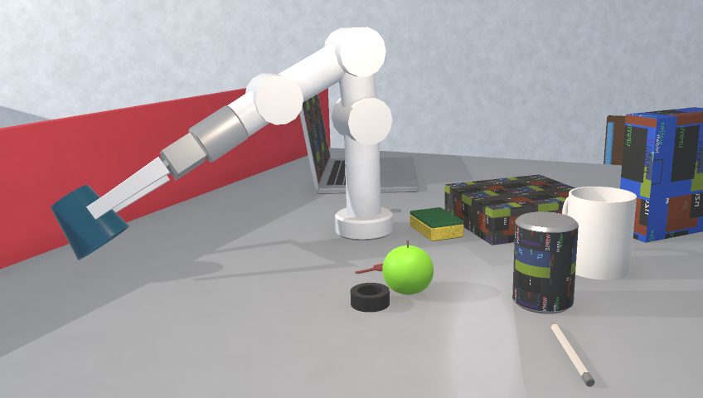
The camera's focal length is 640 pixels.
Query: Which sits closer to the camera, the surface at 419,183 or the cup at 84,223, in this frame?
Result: the cup at 84,223
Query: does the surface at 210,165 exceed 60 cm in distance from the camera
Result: yes
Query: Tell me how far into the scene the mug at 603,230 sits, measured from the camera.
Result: about 85.3 cm
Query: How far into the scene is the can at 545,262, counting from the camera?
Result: about 75.4 cm
